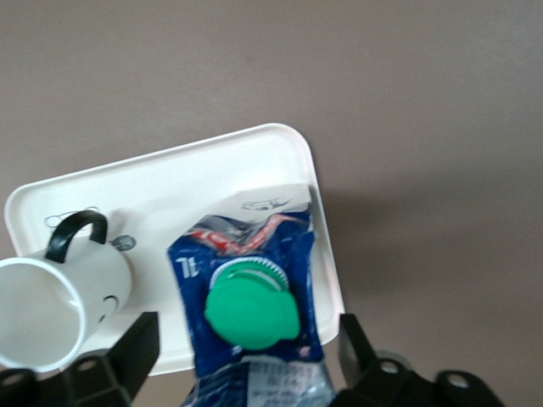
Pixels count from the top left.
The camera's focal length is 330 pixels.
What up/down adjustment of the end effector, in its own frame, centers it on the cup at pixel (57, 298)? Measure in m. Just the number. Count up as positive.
-0.055
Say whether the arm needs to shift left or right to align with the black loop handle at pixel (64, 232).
left
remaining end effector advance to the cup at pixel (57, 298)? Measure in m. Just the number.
0.162
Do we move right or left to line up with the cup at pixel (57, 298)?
left
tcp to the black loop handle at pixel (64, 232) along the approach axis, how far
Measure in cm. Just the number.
10.8
